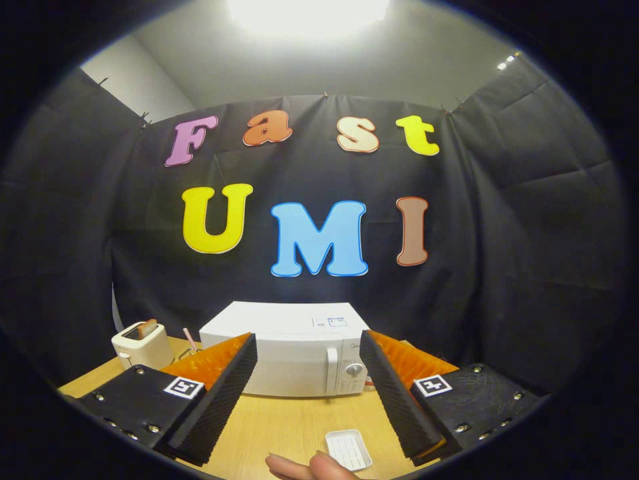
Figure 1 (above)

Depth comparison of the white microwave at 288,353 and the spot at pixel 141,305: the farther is the spot at pixel 141,305.
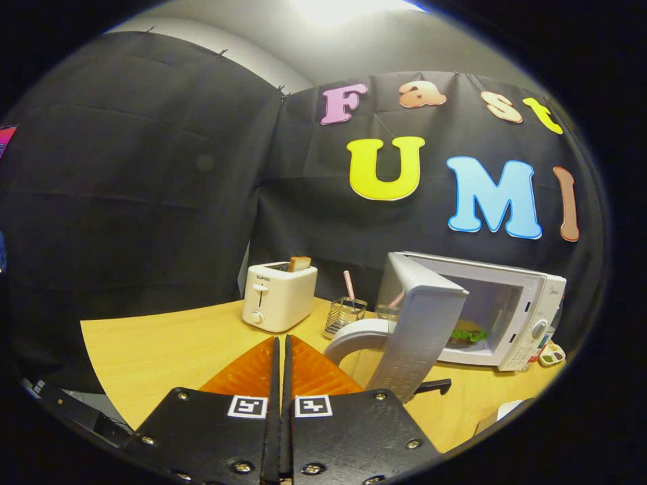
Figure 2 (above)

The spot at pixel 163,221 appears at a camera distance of 65.3 centimetres.
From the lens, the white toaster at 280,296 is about 44.0 centimetres away.
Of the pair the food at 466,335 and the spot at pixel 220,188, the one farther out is the spot at pixel 220,188.
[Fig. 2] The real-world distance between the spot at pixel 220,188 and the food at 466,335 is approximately 98.7 centimetres.
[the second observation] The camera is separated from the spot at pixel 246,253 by 100.4 centimetres.
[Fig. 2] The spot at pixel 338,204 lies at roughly 82.6 centimetres from the camera.
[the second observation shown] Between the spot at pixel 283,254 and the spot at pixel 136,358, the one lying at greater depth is the spot at pixel 283,254.
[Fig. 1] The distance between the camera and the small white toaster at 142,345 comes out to 36.6 centimetres.
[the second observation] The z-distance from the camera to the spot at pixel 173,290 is 70.3 centimetres.
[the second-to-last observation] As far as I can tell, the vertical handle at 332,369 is 40.9 centimetres from the camera.
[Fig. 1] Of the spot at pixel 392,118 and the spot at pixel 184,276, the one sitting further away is the spot at pixel 392,118.
